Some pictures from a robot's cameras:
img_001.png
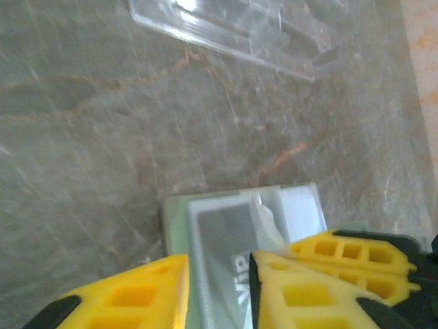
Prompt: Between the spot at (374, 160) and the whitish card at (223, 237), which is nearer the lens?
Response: the whitish card at (223, 237)

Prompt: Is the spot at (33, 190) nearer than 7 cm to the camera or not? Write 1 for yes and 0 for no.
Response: 0

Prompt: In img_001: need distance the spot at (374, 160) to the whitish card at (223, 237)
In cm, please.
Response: 29.4 cm

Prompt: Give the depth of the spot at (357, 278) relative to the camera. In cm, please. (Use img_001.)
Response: 12.6 cm

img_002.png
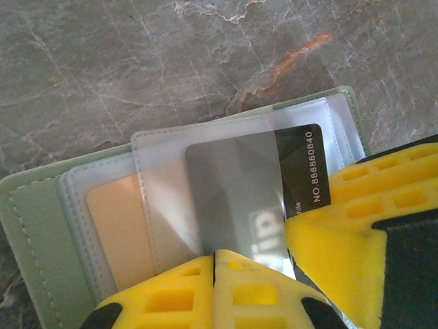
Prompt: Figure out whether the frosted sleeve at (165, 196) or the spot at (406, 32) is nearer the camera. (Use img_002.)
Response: the frosted sleeve at (165, 196)

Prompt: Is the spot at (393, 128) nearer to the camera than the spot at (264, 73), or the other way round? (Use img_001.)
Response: the spot at (264, 73)

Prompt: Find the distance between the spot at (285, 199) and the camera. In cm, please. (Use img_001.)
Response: 21.3 cm

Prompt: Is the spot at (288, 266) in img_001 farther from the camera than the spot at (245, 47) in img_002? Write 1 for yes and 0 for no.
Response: 0

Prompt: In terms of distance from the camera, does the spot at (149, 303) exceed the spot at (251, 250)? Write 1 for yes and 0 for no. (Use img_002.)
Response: 0

